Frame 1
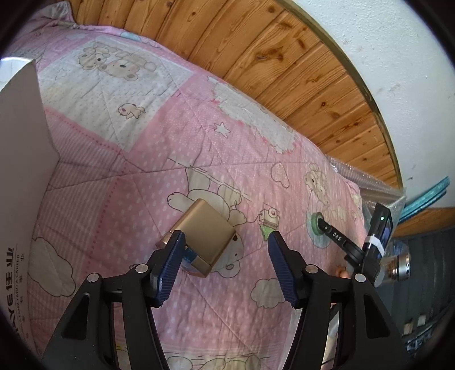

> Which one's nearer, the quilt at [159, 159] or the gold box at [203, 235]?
The gold box.
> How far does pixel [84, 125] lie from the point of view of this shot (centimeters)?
15 centimetres.
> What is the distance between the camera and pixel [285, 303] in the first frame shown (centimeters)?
21 centimetres.
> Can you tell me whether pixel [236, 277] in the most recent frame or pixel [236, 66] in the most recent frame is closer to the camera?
Pixel [236, 277] in the most recent frame.
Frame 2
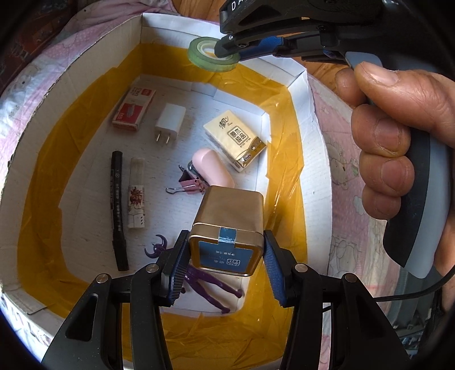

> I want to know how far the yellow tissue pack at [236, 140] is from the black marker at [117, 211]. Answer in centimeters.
16 centimetres.
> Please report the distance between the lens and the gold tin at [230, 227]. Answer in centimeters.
11 centimetres.
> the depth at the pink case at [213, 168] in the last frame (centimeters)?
18 centimetres.
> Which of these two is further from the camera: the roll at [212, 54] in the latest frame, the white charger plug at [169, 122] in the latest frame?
The white charger plug.
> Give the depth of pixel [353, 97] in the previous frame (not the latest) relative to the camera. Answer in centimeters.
29 centimetres.
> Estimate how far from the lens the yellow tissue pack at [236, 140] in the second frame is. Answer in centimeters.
21 centimetres.
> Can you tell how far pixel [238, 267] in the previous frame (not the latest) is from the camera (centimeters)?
19 centimetres.
